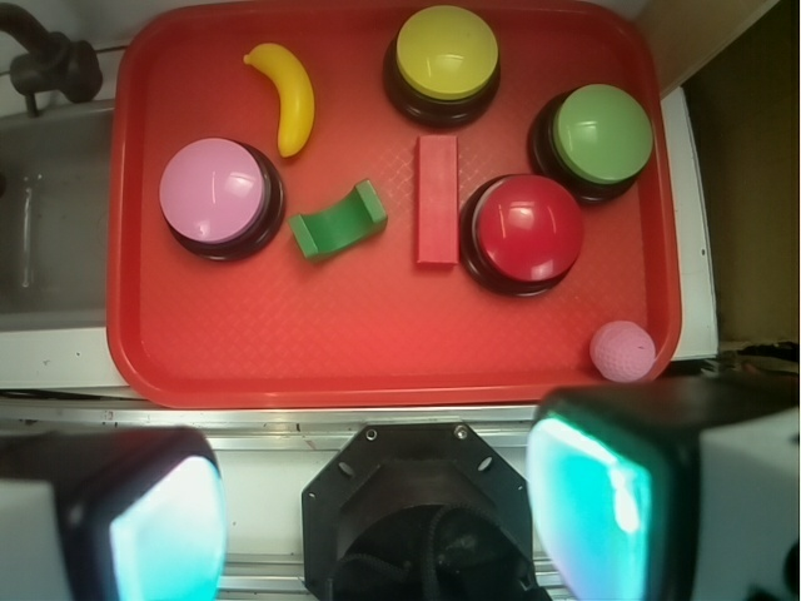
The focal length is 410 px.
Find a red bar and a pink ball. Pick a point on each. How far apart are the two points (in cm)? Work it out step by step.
Red bar: at (437, 199), depth: about 28.7 cm
Pink ball: at (622, 348), depth: about 27.5 cm
Gap in the image plane: about 16.2 cm
Depth gap = 28.7 - 27.5 = 1.2 cm
Straight-line distance = sqrt(gap in the image plane^2 + depth gap^2) = sqrt(16.2^2 + 1.2^2) = 16.2 cm
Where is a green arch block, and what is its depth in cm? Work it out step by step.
Pixel: (337, 223)
Opposite edges: (298, 243), (381, 201)
Apparent size = sqrt((381 - 298)^2 + (243 - 201)^2) = 93 px
Physical size: about 6.2 cm
Distance from the camera = focal length * physical size / apparent size = 410 * 6.2 / 93 = 27.3 cm
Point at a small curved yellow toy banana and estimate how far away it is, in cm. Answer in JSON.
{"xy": [288, 98], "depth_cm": 28.7}
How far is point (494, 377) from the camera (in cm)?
28.9
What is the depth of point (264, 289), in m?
0.294
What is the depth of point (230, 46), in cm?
30.9
